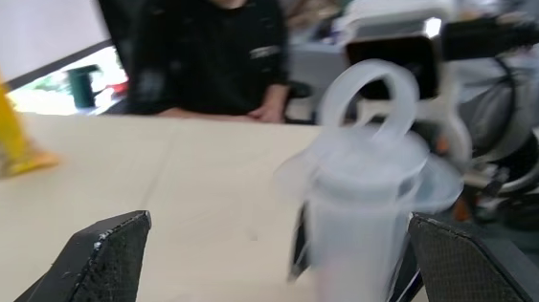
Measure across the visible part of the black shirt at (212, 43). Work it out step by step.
Actual span ≈ 39.2 cm
Edge pixels: (134, 43), (286, 43)
Span in pixels = 286 - 134 = 152 px
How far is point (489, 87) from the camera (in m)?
0.249
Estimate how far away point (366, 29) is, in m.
0.165
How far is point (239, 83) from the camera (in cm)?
94.4
